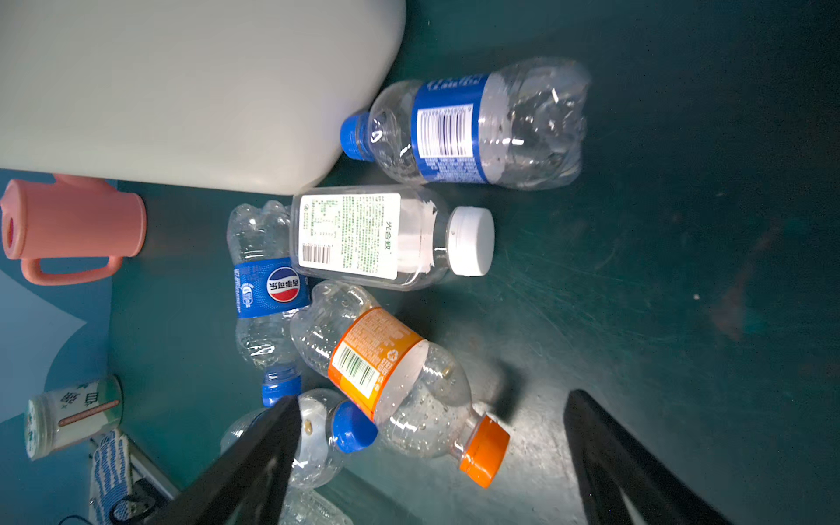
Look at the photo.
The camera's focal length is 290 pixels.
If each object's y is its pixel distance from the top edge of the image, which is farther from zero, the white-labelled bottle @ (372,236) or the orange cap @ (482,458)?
the orange cap
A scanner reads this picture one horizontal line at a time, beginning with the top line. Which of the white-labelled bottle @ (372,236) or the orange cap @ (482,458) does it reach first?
the white-labelled bottle
